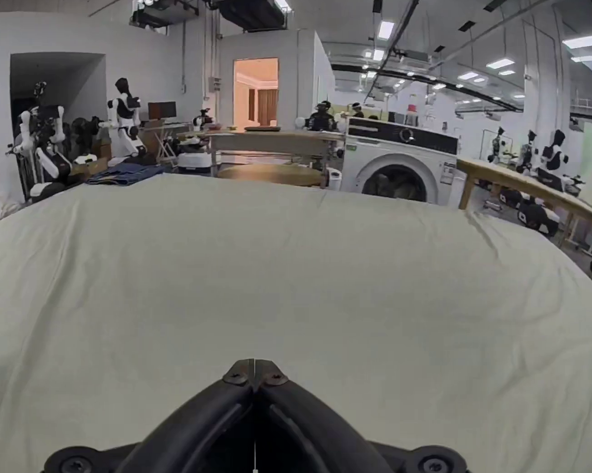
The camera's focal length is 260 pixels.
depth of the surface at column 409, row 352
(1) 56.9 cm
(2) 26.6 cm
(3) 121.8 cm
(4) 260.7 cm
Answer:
(2) 26.6 cm
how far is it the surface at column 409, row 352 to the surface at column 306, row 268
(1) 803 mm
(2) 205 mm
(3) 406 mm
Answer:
(2) 205 mm
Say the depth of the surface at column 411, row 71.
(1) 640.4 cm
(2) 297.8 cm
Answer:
(1) 640.4 cm
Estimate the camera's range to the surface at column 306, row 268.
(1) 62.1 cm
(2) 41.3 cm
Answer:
(2) 41.3 cm
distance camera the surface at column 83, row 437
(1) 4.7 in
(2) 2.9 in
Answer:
(1) 4.7 in
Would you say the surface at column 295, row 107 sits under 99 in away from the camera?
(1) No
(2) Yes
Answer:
(1) No
